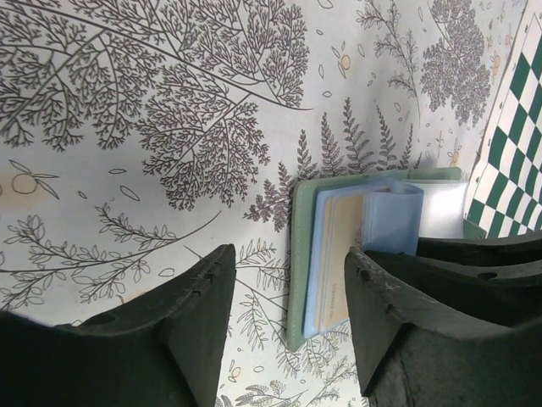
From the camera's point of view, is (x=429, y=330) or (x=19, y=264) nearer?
(x=429, y=330)

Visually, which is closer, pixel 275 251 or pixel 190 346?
pixel 190 346

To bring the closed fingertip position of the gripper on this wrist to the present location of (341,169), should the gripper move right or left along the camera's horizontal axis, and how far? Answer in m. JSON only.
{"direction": "right", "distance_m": 0.035}

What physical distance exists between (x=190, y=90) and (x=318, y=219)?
0.10 meters

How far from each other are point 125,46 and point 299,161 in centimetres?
9.6

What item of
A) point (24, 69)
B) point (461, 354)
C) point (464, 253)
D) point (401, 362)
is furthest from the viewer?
point (464, 253)

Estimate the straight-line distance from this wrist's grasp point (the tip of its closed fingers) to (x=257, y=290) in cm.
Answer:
5.4

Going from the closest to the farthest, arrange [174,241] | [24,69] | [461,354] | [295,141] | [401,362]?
1. [461,354]
2. [401,362]
3. [24,69]
4. [174,241]
5. [295,141]

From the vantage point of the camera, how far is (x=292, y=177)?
0.627ft

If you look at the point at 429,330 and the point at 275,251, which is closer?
the point at 429,330

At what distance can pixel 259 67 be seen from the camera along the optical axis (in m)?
0.16

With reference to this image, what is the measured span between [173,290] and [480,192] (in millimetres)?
347

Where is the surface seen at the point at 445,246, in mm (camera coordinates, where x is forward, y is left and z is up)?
(218, -108, -26)

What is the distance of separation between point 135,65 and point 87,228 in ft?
0.20

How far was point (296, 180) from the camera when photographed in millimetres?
193

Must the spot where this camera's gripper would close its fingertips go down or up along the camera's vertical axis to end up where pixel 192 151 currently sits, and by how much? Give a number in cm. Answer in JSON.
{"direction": "up", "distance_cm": 4.2}

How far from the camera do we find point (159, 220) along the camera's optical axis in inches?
5.97

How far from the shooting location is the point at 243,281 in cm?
18.7

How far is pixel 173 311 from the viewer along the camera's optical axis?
80 mm

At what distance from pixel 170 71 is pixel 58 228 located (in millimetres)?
69

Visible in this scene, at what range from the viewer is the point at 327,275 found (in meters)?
0.22

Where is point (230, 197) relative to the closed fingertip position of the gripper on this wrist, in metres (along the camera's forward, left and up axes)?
(0.021, 0.025, 0.023)

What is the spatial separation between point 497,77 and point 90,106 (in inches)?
13.32

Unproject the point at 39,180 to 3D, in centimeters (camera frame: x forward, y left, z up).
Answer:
(12.3, 7.5, 0.8)

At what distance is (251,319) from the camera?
0.647ft

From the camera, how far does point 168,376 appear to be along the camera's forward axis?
71mm

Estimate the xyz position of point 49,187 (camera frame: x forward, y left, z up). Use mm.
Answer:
(125, 73, 5)
